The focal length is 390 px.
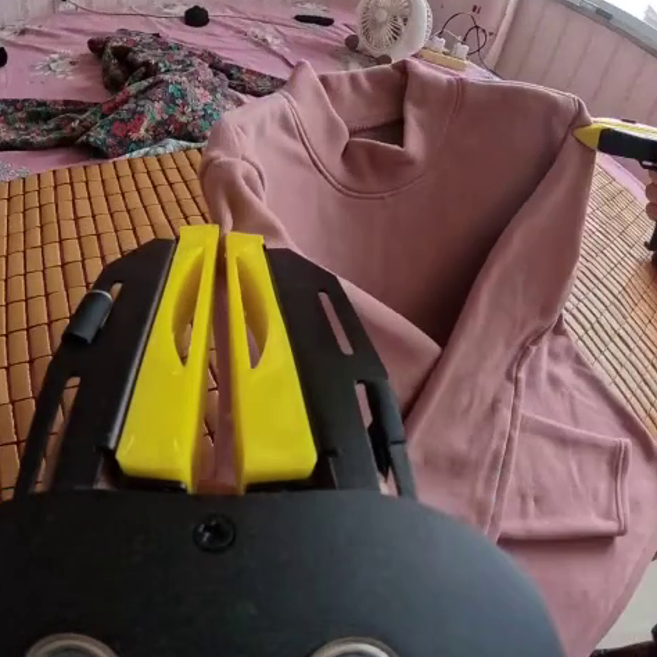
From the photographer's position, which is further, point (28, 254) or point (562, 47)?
point (562, 47)

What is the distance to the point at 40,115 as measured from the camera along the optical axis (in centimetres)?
61.2

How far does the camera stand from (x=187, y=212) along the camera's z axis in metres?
0.602

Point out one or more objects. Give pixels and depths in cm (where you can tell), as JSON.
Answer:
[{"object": "floral garment", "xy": [142, 96], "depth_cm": 62.6}, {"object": "pink hoodie", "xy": [447, 241]}, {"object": "white fan", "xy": [395, 17], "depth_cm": 110.8}]

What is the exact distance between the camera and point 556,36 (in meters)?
1.665

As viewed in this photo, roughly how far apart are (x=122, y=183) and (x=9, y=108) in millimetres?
422

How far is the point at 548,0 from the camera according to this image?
1573 millimetres

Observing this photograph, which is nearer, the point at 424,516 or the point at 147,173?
the point at 424,516

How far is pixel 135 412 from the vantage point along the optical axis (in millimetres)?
68

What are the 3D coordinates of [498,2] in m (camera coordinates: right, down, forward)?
(1.168, -1.802, 1.707)

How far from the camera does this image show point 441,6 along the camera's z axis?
78.09 inches

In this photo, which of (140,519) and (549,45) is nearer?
(140,519)

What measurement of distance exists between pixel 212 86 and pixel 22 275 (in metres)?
0.619

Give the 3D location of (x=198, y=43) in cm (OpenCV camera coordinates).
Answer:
(-41.9, -98.5, 105.2)

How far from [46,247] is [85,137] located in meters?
0.261

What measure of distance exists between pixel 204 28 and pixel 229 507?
1704mm

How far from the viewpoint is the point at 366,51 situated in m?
1.248

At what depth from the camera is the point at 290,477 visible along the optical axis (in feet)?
0.231
